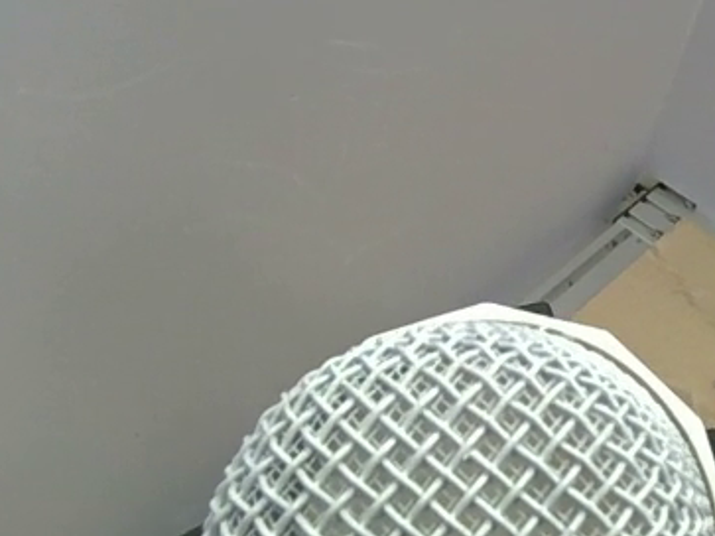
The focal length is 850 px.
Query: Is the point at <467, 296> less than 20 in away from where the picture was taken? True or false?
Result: False.
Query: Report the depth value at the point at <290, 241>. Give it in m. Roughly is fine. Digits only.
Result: 0.46
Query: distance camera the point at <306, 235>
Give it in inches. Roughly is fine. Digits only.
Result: 18
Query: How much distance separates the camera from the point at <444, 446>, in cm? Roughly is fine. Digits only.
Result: 8
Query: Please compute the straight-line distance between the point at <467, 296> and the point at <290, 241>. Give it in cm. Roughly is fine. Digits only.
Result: 22
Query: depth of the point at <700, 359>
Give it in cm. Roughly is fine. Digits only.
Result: 62
